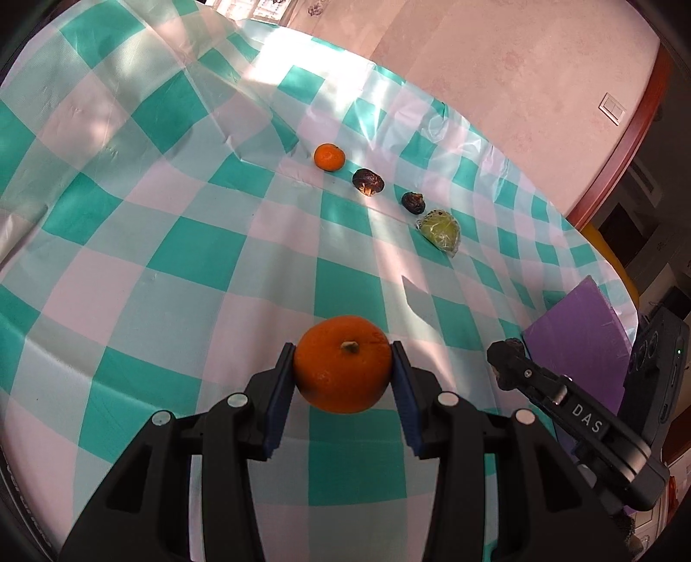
farther one between the small orange near (341, 359) and the green fruit near (437, 225) = The green fruit
